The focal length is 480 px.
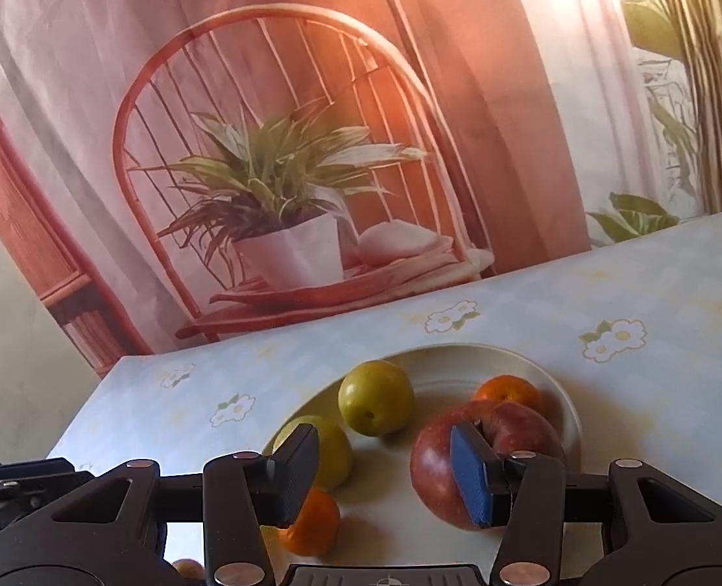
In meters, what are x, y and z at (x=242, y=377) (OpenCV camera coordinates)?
(-0.111, 0.078, 0.441)

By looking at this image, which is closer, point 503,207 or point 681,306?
point 681,306

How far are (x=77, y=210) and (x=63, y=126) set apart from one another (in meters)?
0.127

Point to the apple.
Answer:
[510,444]

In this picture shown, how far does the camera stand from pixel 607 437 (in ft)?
0.736

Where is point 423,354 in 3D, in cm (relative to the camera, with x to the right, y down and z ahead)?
(4.0, 4.0, 31.3)

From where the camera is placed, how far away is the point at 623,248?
357mm

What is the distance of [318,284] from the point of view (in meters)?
0.574

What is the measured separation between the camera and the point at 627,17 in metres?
0.343

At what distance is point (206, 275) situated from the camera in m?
0.623

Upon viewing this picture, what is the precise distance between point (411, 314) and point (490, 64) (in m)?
0.243

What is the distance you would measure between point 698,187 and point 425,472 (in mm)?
435

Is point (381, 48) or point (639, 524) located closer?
point (639, 524)

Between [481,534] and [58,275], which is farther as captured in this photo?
[58,275]

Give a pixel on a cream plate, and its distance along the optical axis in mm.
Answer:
[562,405], 224 mm

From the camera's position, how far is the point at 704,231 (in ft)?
1.061

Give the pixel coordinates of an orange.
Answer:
(312, 522)

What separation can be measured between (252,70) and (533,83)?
27.1 cm

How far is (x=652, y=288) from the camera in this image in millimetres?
300

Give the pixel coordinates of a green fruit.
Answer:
(377, 398)

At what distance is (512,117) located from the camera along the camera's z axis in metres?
0.429
